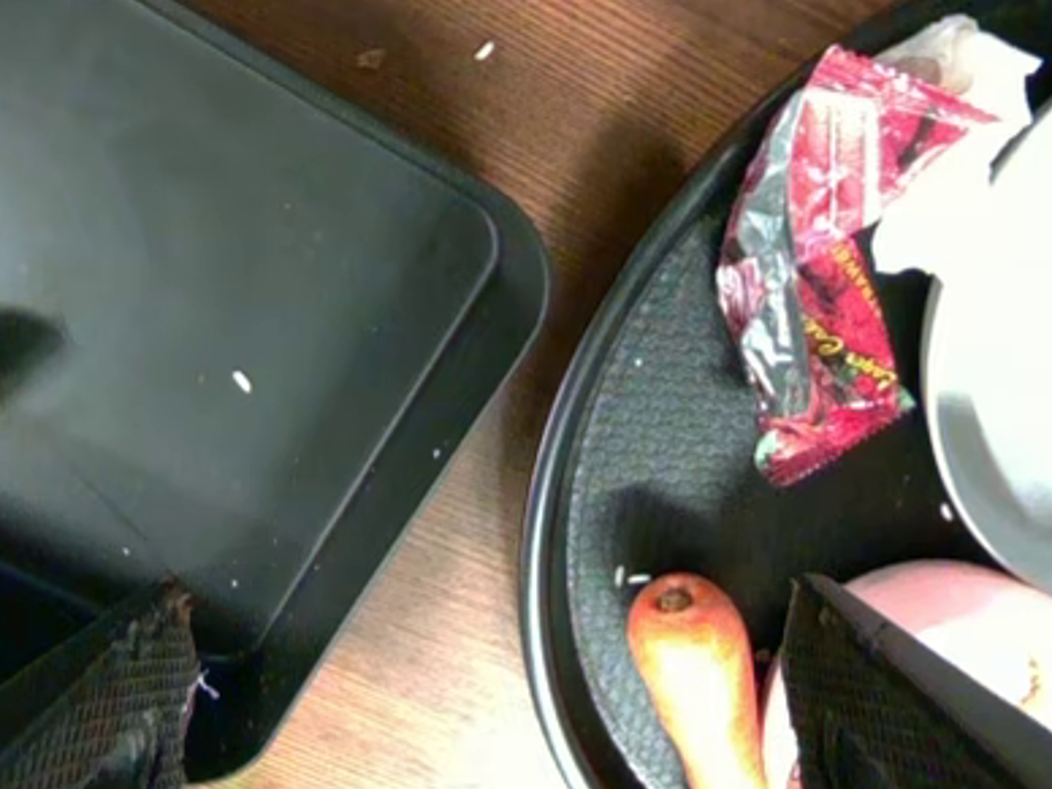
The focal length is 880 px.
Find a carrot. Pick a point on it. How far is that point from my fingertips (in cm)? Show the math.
Where the fingertips would meet: at (488, 624), depth ≈ 9.5 cm
Carrot: at (684, 622), depth ≈ 24.4 cm
Ahead = object depth - fingertip depth = 24.4 - 9.5 = 14.9 cm
Right of the fingertips ≈ 5.3 cm
Down from the fingertips ≈ 5.2 cm
Straight-line distance = sqrt(ahead^2 + right^2 + down^2) = sqrt(14.9^2 + 5.3^2 + 5.2^2) = 16.6 cm
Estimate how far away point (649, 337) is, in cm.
24.9
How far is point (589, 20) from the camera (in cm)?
22.7
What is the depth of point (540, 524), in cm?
24.5
